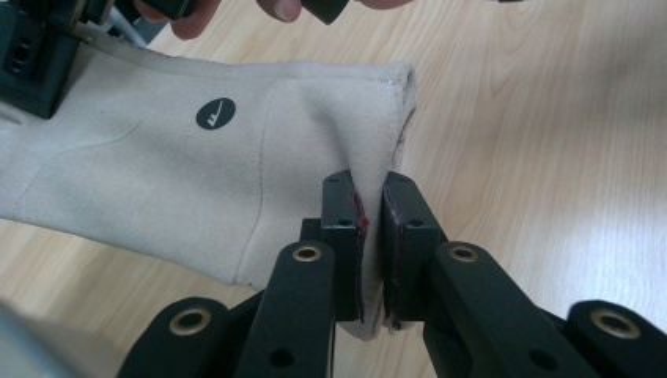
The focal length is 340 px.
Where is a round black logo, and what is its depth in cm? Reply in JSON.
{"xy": [216, 114], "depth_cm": 13.7}
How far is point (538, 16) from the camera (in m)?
0.290
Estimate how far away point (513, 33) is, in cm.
28.8
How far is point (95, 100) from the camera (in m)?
0.162
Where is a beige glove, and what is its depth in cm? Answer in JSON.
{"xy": [192, 194], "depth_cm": 13.5}
